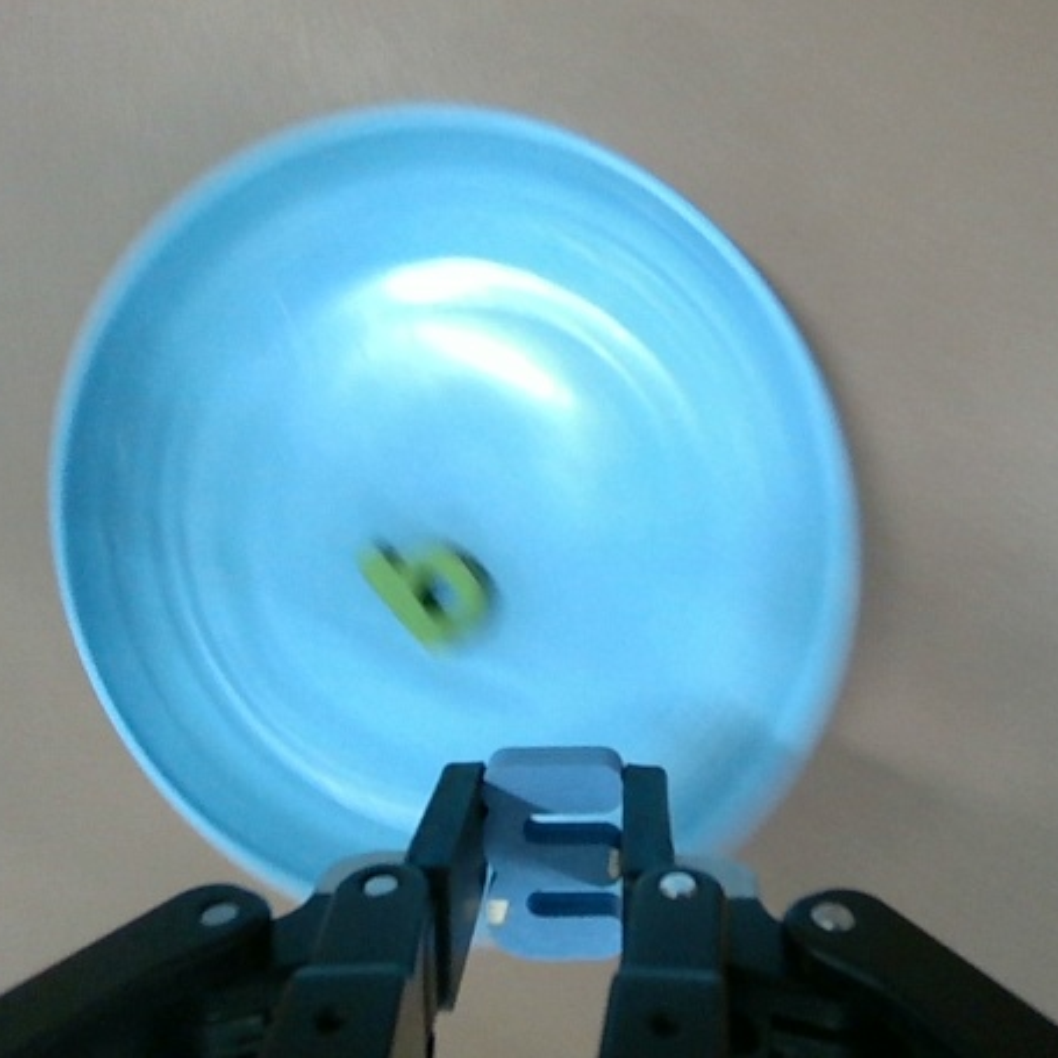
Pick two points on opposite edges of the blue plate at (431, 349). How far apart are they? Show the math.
True size ≈ 19.5 cm
Edge pixels: (54, 530), (843, 449)
Apparent size = √((843 − 54)² + (530 − 449)²) = 793 px
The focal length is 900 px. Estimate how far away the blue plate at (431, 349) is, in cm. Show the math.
Distance = focal length × true size ÷ apparent size = 900 × 19.5 ÷ 793 = 22.1 cm
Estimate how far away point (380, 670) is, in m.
0.239
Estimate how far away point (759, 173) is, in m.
0.215
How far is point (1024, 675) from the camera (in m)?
0.220
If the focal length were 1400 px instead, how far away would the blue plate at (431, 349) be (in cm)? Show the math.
Distance = focal length × true size ÷ apparent size = 1400 × 19.5 ÷ 793 = 34.4 cm
